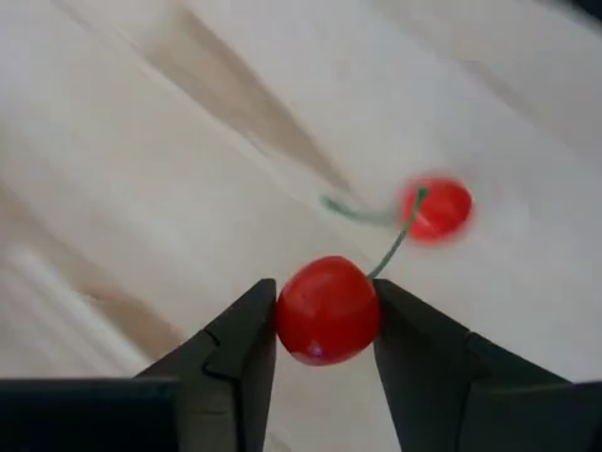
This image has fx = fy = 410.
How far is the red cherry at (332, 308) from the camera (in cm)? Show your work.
True span ≈ 2.5 cm
Edge pixels: (288, 350), (366, 277)
Span in pixels = √((366 − 288)² + (350 − 277)²) = 107 px
Depth = focal length × true span / span in pixels = 410 × 2.5 / 107 = 9.6 cm
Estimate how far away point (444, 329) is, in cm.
7.7
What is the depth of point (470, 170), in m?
0.165
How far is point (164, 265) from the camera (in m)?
0.165
